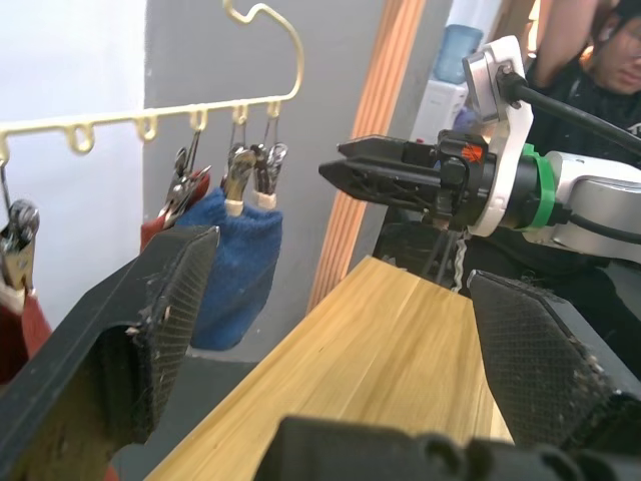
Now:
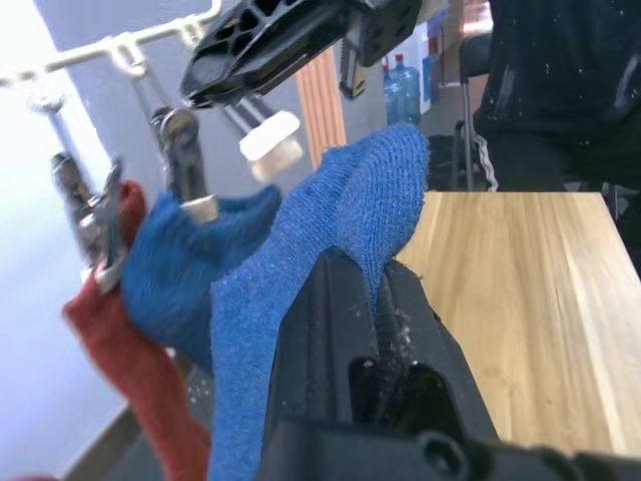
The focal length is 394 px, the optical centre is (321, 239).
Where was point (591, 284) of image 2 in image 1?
hidden
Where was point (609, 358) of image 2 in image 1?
hidden
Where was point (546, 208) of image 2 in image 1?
hidden
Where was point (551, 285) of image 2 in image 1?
[479, 384]
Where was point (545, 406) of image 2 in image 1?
hidden
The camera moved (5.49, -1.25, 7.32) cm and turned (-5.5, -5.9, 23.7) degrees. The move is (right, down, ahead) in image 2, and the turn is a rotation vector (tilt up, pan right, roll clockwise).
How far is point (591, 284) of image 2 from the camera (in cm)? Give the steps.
Same point in image 1: hidden, so can't triangulate
Estimated depth ≈ 33.6 cm
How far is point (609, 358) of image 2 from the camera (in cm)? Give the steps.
Same point in image 1: hidden, so can't triangulate
Estimated depth ≈ 27.6 cm
